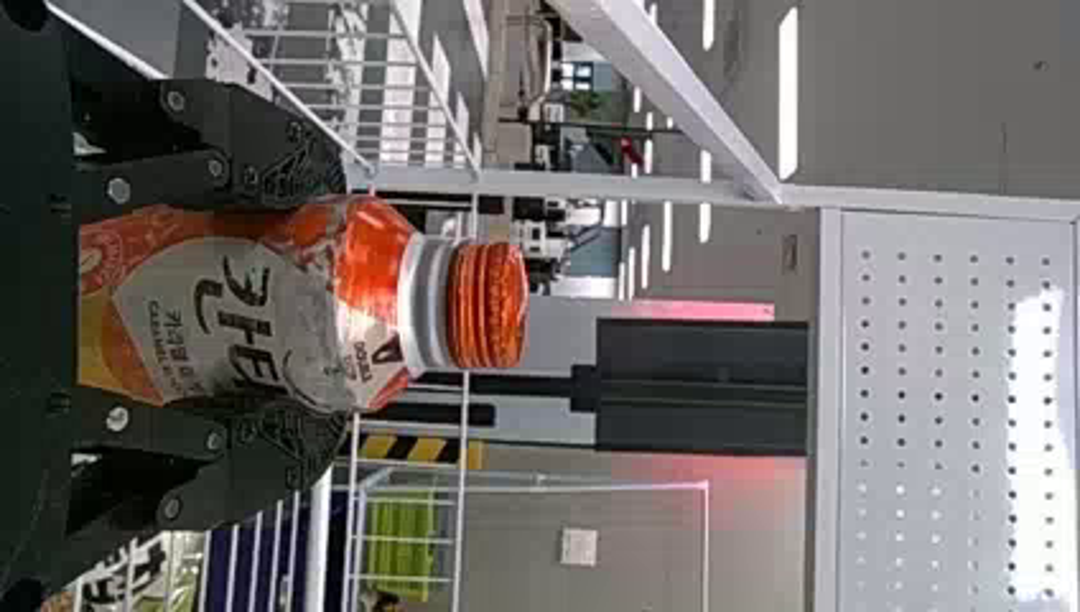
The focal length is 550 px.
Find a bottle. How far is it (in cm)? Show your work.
Location: (309, 302)
Edges: (303, 207), (303, 399)
Apparent span = 399 - 207 = 192 px
Physical span ≈ 4.5 cm
Distance from the camera = focal length · physical span / apparent span = 550 · 4.5 / 192 = 12.9 cm
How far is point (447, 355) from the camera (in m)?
0.134
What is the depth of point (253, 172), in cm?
11.9
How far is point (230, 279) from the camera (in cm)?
12.7
